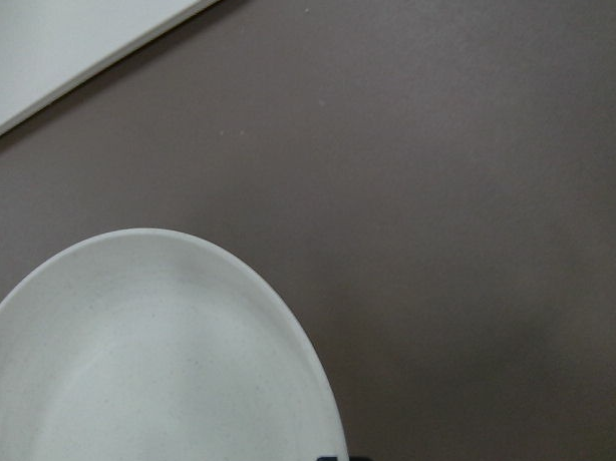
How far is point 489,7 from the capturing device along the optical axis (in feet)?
0.81

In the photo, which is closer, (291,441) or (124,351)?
(291,441)

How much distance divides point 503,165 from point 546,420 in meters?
0.11

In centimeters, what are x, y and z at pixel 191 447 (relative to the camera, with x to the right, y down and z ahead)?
(-5.0, 9.4, 19.9)

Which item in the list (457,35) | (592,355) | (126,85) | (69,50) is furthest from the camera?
(69,50)

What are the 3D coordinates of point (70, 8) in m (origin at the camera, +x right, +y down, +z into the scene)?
(-0.189, -0.177, 0.367)

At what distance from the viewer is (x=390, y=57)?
25.8 cm

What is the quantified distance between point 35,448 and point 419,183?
0.744 feet

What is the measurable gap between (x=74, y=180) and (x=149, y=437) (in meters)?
0.19

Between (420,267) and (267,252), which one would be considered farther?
(267,252)

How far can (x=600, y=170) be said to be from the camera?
0.678 ft

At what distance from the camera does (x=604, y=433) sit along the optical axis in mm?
182

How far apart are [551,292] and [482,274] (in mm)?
29

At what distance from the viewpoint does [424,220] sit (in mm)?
228

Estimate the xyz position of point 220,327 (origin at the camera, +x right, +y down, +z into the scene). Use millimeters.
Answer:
(-40, 44, 212)

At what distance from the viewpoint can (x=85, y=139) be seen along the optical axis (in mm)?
327

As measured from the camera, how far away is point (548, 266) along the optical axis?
0.669ft

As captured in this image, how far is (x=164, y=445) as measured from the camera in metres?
0.20

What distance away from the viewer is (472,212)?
8.71 inches

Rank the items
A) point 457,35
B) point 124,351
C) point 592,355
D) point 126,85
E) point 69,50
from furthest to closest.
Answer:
point 69,50 → point 126,85 → point 457,35 → point 124,351 → point 592,355

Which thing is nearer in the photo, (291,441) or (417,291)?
(291,441)

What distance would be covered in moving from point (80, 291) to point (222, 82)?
15.5 centimetres

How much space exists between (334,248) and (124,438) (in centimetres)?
13.3
